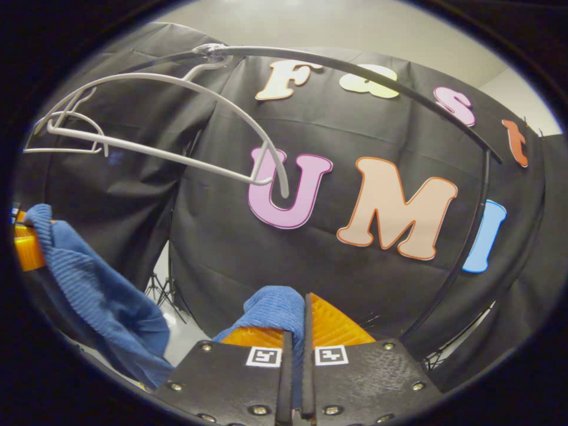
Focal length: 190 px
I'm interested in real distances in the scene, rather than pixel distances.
- What is the distance between point (189, 239) and point (394, 164), measured point to point?
- Best guess: 82.4 centimeters.
- depth from camera for point (373, 258)
- It's roughly 50.9 centimeters from the lens.
- Along the viewing direction, how far away is point (189, 239)?
- Roughly 73.1 centimeters from the viewpoint.
- At what distance from the camera does point (394, 164) appear?
- Somewhere near 46.2 centimeters.
- Say the depth of point (349, 330).
- The depth is 7.9 centimeters.
- Report the point-to-point distance between point (373, 258) and point (261, 122).
- It comes to 66.5 centimeters.
- Point (169, 292) to point (349, 330), how far?
- It comes to 106.2 centimeters.
